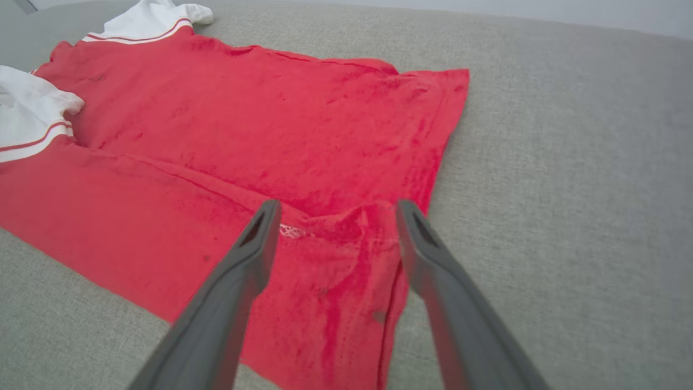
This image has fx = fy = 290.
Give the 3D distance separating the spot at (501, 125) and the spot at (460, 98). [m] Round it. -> Somewhere around 0.03 m.
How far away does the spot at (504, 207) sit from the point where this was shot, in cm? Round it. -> 18 cm.
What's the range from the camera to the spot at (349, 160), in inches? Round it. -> 8 in or so.
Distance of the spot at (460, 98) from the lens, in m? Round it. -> Depth: 0.21 m.
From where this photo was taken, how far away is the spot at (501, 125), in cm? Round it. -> It's about 21 cm away.
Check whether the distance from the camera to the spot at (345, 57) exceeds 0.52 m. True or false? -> false
